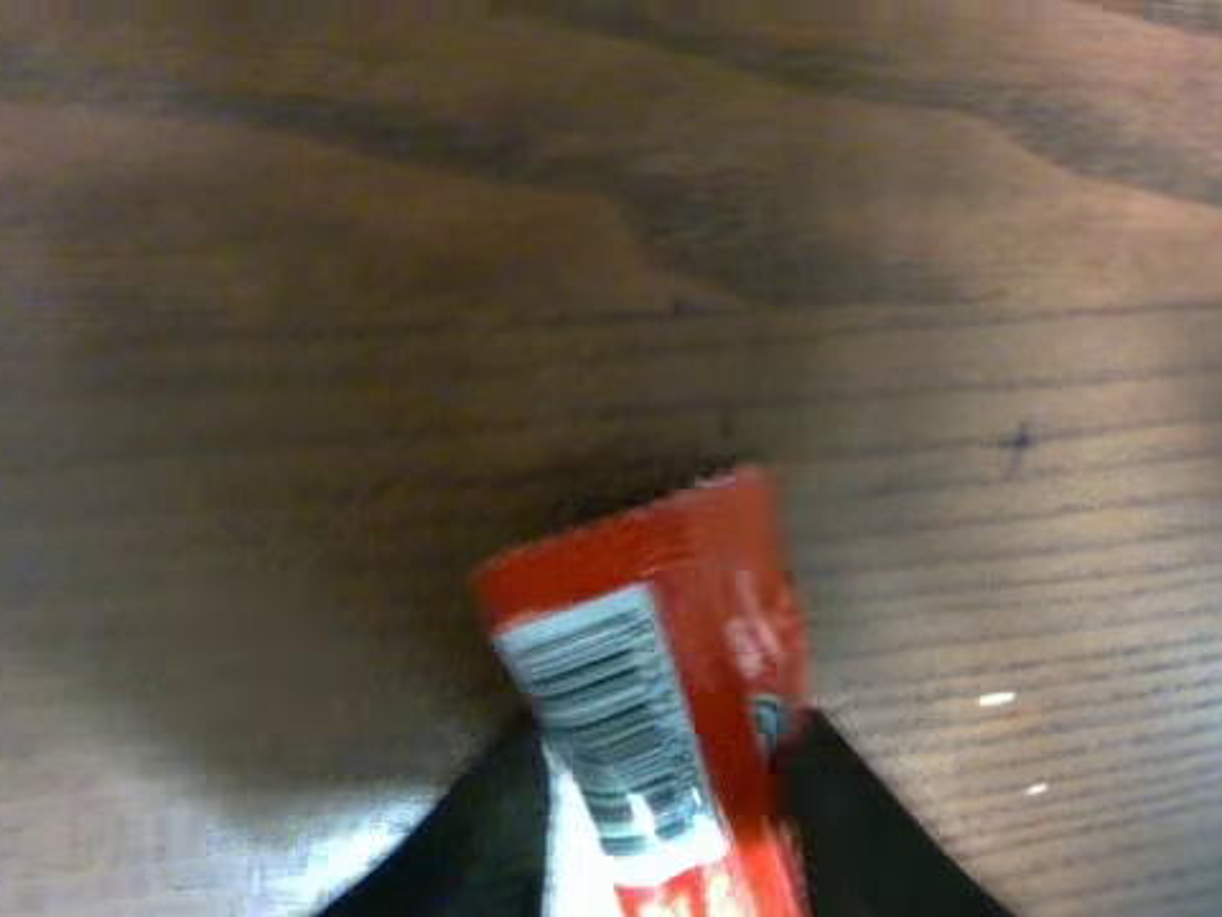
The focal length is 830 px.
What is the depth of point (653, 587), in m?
0.081
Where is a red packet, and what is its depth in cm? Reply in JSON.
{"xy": [640, 607], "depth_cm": 8.1}
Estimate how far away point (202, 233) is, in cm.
7.5
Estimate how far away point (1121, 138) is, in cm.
9.4
